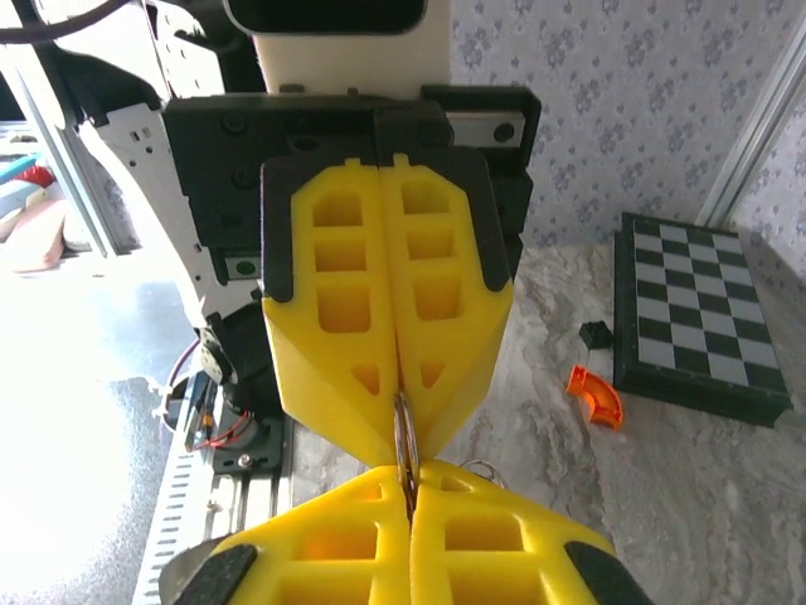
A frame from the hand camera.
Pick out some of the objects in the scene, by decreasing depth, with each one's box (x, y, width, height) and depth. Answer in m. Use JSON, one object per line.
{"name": "small black block", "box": [579, 321, 34, 28], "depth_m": 0.644}
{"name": "black and white chessboard", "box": [613, 214, 178, 212], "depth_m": 0.620}
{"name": "orange curved pipe", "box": [567, 366, 56, 64], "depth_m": 0.561}

